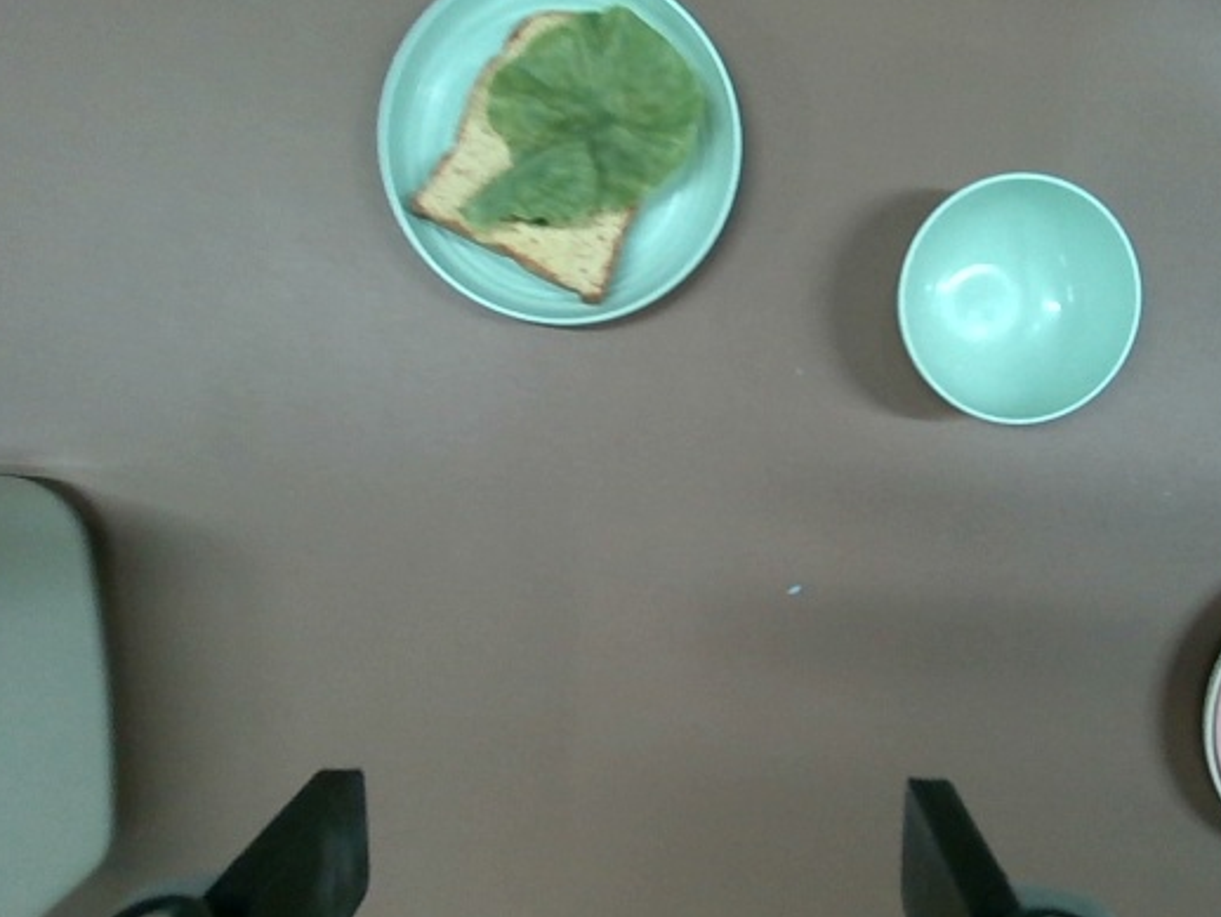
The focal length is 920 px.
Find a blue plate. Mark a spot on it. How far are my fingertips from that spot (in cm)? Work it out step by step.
Where the fingertips would meet: pixel (635, 827), depth ≈ 16.4 cm
Blue plate: pixel (463, 29), depth ≈ 50.4 cm
Ahead = object depth − fingertip depth = 50.4 − 16.4 = 34.0 cm
Right of the fingertips ≈ -11.7 cm
Down from the fingertips ≈ -31.3 cm
Straight-line distance = √(ahead² + right² + down²) = √(34.0² + (-11.7)² + (-31.3)²) = 47.7 cm
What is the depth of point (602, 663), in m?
0.56
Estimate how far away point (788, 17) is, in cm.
52.7
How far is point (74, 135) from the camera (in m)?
0.51
